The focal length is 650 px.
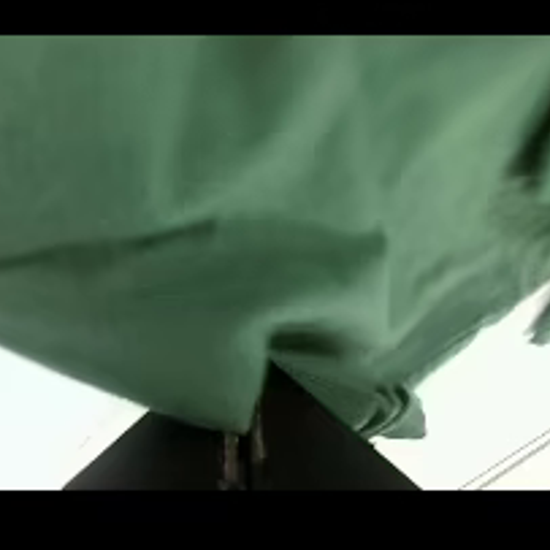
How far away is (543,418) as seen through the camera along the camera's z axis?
0.478 meters

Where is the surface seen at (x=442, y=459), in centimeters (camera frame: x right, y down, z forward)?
(10.4, 11.5, 40.9)

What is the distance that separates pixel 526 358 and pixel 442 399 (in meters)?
0.071

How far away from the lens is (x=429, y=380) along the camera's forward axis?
0.335 m

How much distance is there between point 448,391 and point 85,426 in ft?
0.701

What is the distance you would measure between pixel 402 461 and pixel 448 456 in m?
0.052

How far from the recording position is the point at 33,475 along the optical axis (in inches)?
8.28

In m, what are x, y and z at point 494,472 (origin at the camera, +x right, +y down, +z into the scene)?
(0.159, 0.144, 0.480)

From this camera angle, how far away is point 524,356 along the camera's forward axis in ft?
1.278

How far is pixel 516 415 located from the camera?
439 millimetres

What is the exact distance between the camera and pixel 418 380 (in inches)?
12.64

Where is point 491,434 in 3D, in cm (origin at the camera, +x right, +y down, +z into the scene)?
(14.2, 10.5, 43.4)

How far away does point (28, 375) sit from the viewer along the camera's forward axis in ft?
0.612

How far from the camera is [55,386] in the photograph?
0.638ft

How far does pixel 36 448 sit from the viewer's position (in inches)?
8.05
